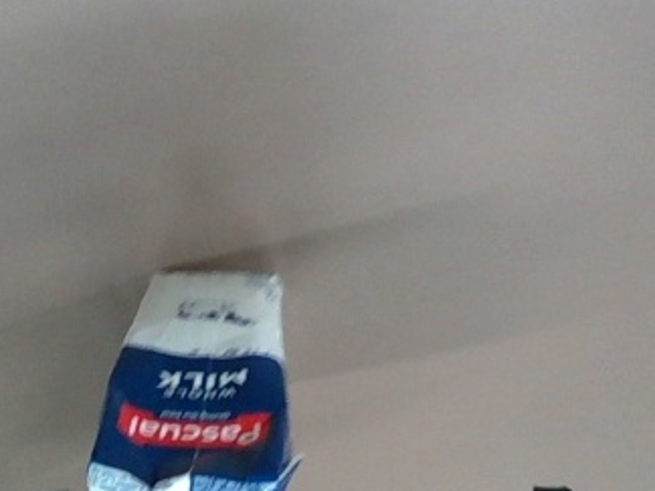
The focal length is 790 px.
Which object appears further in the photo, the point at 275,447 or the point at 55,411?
the point at 55,411

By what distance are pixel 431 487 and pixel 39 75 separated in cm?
34.2

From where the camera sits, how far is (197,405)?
29.8 cm

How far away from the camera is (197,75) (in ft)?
1.330

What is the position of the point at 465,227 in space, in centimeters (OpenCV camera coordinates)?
(7.9, -1.1, 44.5)

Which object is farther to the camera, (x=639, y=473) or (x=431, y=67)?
(x=639, y=473)

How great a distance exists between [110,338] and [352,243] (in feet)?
0.493

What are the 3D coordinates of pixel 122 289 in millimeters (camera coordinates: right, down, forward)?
(-116, 25, 446)

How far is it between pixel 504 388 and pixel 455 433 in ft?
0.139

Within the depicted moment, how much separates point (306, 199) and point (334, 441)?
0.523 ft

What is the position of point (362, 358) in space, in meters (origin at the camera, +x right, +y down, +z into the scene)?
(0.021, 0.068, 0.472)

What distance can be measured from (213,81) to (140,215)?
0.084 metres

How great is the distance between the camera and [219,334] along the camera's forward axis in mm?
353

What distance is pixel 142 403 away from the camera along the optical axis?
297 millimetres

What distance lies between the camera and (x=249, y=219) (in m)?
0.436

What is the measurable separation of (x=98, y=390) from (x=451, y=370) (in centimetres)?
21.2

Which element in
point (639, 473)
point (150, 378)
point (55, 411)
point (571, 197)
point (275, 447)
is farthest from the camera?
point (639, 473)

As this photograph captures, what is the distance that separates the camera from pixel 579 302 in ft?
1.531

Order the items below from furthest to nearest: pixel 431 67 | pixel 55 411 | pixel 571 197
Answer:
pixel 55 411 → pixel 571 197 → pixel 431 67

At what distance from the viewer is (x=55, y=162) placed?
0.418 m

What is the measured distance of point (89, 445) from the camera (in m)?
0.482

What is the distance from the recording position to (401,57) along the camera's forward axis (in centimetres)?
40.8

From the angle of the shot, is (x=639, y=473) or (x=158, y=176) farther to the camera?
(x=639, y=473)
